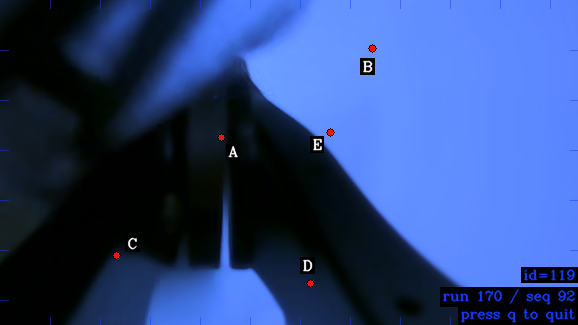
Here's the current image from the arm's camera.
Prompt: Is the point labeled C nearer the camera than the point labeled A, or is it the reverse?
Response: the point labeled C

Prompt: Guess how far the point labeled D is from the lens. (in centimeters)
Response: 7.4 centimeters

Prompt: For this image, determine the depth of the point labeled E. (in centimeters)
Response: 13.7 centimeters

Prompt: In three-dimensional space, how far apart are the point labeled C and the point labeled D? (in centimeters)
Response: 2.8 centimeters

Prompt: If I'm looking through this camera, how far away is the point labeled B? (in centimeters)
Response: 13.5 centimeters

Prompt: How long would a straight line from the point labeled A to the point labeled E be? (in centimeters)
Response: 5.2 centimeters

